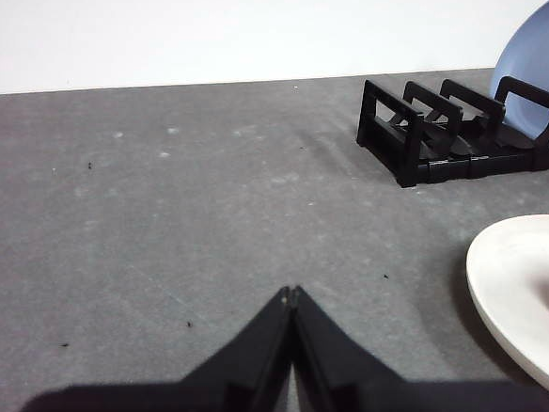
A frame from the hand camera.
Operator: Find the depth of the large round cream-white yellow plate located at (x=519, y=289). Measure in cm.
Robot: 31 cm
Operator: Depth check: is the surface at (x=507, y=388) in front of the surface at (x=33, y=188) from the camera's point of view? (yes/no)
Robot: yes
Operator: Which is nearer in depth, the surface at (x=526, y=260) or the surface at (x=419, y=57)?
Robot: the surface at (x=526, y=260)
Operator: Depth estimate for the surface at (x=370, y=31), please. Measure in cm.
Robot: 76 cm
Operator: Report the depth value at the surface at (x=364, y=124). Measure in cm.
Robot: 52 cm
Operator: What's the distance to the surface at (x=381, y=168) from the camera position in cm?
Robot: 47 cm
